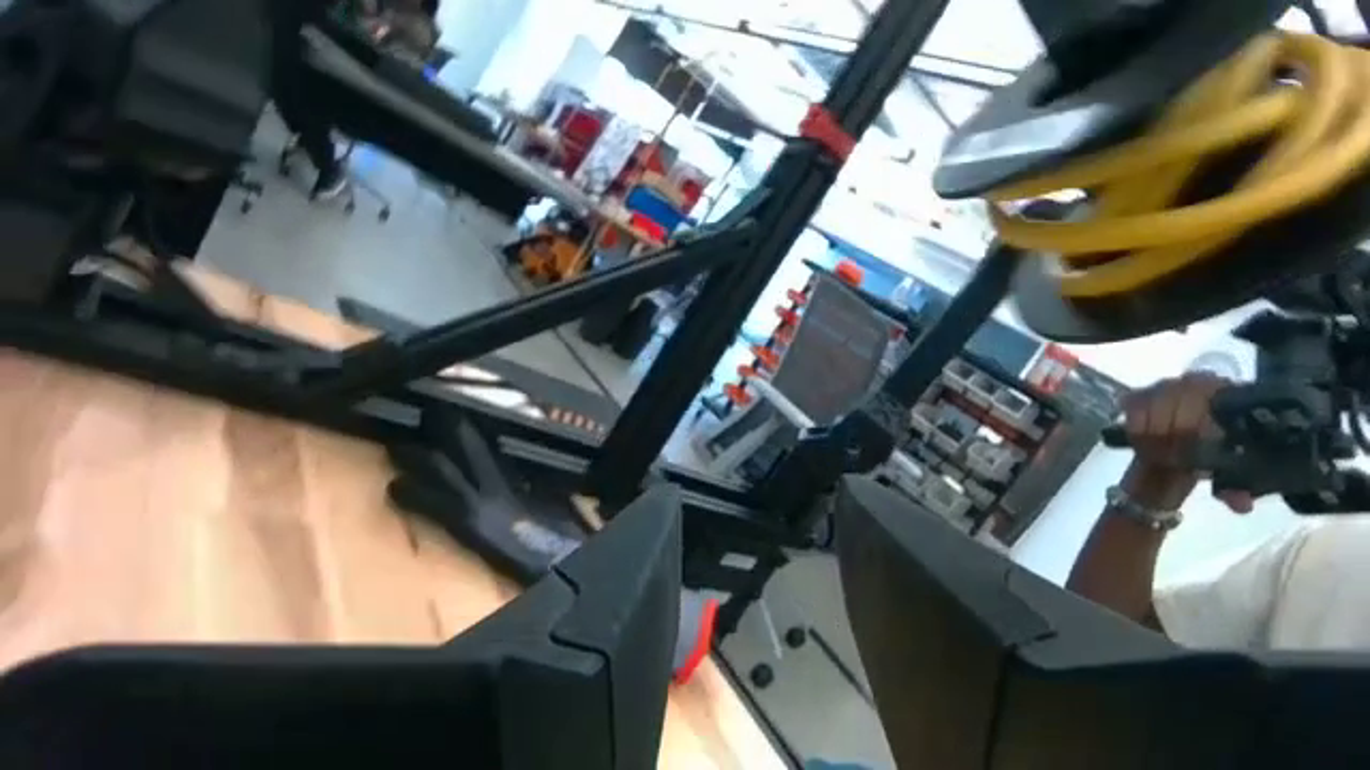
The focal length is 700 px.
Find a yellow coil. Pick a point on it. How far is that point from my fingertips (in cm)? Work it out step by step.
Where the fingertips would meet: pixel (755, 512), depth ≈ 11.0 cm
Yellow coil: pixel (1144, 236), depth ≈ 11.2 cm
Forward = object depth − fingertip depth = 11.2 − 11.0 = 0.2 cm
Right of the fingertips ≈ 6.4 cm
Down from the fingertips ≈ -4.4 cm
Distance = √(forward² + right² + down²) = √(0.2² + 6.4² + (-4.4)²) = 7.8 cm
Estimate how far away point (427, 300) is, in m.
3.214
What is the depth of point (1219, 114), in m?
0.102
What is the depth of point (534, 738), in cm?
4.4
